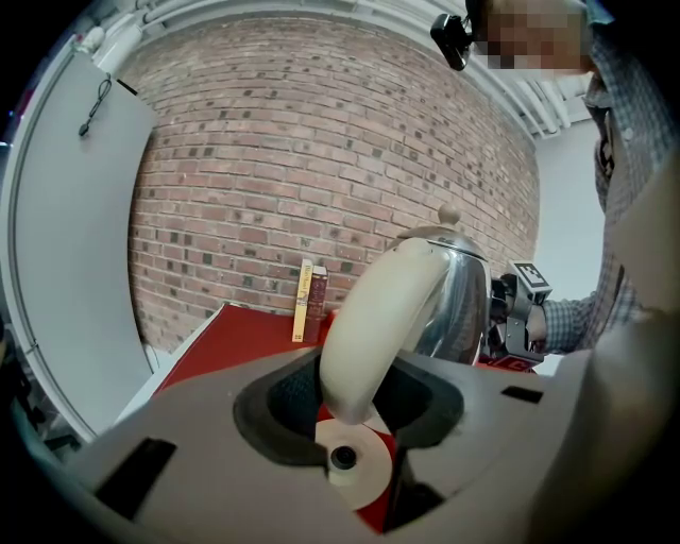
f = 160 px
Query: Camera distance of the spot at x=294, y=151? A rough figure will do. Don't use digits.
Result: forty-nine centimetres
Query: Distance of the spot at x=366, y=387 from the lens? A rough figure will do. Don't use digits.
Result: seven centimetres
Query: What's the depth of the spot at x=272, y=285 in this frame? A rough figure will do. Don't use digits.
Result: fifty-seven centimetres
